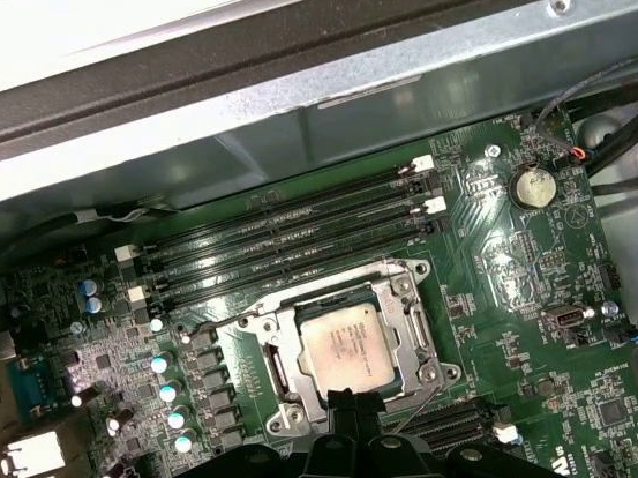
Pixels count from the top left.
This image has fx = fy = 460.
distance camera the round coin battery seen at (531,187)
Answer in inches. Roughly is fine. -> about 9 in
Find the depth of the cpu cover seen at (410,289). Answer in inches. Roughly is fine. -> about 9 in
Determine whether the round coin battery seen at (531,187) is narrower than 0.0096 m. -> nope
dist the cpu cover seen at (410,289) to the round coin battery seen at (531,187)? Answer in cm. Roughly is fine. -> about 8 cm
